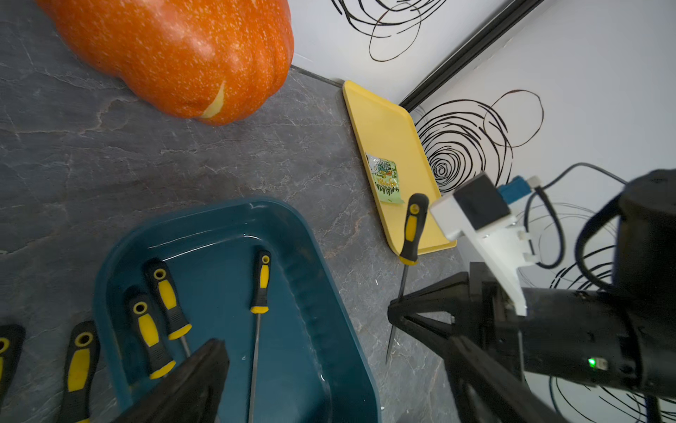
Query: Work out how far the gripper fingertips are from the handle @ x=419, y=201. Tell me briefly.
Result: About 134 millimeters.
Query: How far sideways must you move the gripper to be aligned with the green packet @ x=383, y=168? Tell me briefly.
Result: Approximately 101 millimeters to the right.
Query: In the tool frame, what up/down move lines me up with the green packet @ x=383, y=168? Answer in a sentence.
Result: It's 54 millimeters down.
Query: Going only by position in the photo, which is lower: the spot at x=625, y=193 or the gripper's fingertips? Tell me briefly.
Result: The gripper's fingertips are lower in the photo.
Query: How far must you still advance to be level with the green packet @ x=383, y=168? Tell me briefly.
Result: Still 417 millimeters.
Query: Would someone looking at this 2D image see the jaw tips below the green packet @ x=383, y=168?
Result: Yes.
